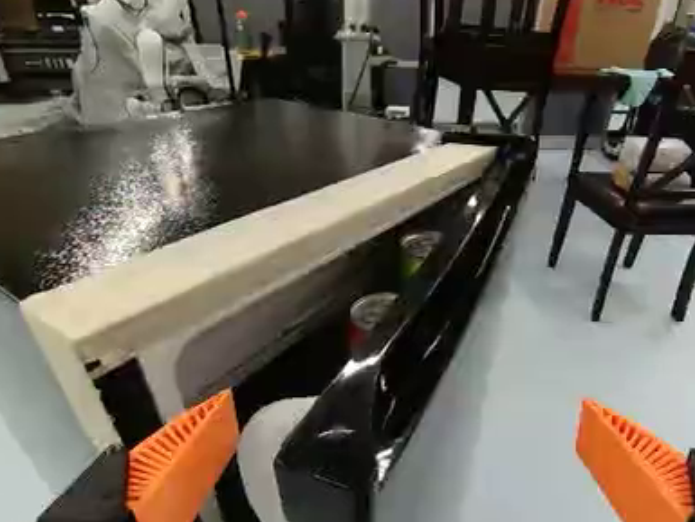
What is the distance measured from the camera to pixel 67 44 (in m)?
4.804

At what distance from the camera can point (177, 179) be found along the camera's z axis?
36.9 cm

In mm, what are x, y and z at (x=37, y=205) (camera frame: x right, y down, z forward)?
(-203, -35, 324)

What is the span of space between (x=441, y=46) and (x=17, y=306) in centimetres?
236.9

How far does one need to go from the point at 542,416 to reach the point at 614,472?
112.0 cm

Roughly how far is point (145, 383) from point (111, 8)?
2.406 meters

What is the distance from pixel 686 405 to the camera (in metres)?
1.100

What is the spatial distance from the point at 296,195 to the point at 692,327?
1734 millimetres

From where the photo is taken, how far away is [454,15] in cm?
214.4

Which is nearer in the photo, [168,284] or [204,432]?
[204,432]

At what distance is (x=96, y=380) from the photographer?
0.198 m

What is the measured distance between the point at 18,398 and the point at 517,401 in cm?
112.9

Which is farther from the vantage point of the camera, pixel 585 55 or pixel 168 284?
pixel 585 55

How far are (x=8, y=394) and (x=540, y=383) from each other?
4.031 ft

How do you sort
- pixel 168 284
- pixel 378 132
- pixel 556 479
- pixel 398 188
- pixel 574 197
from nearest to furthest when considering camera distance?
pixel 168 284 → pixel 398 188 → pixel 378 132 → pixel 556 479 → pixel 574 197

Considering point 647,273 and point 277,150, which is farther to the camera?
point 647,273

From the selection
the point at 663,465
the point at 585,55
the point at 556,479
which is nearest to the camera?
the point at 663,465

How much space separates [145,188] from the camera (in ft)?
1.147

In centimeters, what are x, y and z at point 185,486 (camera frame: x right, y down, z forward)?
(-5.1, 7.2, 14.0)

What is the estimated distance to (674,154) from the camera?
135.4 cm

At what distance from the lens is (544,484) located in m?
0.912

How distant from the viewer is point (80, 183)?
36.3 centimetres

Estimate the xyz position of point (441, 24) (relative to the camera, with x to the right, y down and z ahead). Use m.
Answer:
(0.481, -1.175, 2.251)
